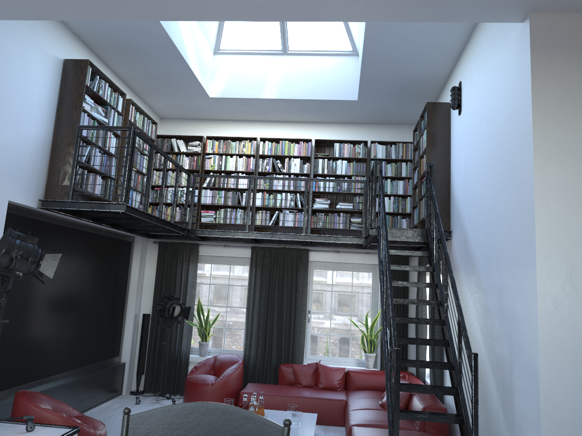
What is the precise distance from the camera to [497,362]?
13.4ft

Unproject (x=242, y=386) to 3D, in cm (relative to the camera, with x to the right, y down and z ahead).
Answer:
(-74, 291, 776)

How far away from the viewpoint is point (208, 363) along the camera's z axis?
758cm

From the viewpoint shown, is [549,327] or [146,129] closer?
[549,327]

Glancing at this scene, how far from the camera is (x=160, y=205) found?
6363 millimetres

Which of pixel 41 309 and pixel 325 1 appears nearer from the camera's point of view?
pixel 325 1

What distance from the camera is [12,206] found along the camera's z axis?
508cm

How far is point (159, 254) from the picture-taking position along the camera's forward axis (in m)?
8.25

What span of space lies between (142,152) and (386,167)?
3.73m

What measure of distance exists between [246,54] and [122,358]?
508cm

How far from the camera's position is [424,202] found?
20.8ft

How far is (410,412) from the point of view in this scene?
399 centimetres

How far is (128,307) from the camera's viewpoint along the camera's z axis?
796cm

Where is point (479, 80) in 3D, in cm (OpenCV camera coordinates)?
(186, -116, 496)

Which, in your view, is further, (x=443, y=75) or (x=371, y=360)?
(x=371, y=360)

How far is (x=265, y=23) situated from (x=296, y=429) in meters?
5.38

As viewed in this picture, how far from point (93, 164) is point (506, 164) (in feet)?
14.7

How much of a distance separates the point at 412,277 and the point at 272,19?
5163 mm

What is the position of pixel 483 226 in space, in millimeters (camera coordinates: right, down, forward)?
(1770, 266, 4618)

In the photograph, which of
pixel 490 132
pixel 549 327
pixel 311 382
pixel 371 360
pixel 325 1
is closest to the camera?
pixel 549 327

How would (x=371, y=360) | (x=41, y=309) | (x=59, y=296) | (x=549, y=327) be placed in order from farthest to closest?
(x=371, y=360) → (x=59, y=296) → (x=41, y=309) → (x=549, y=327)

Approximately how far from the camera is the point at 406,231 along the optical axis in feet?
19.5

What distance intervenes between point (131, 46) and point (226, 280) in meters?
3.96
